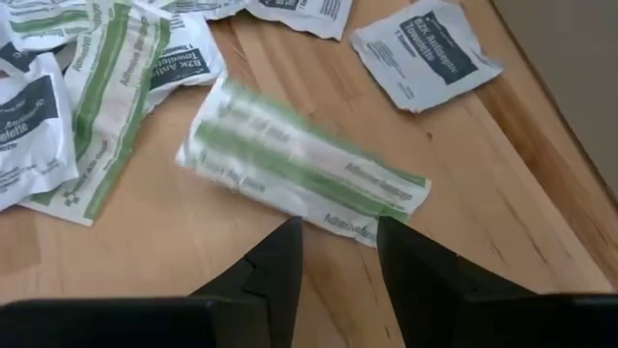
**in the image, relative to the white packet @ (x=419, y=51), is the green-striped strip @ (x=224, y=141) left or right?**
left

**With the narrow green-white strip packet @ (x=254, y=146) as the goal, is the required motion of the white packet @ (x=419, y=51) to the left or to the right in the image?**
left

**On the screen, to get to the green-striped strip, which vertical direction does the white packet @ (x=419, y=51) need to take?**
down

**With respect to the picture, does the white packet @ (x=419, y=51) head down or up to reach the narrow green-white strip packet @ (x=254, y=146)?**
down

